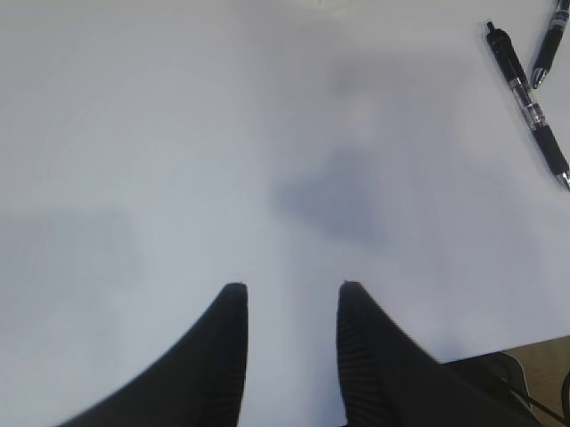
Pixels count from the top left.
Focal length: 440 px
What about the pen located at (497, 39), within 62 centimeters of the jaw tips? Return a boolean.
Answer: True
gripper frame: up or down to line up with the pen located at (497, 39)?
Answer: Up
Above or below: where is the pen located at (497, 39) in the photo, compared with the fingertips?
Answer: Above
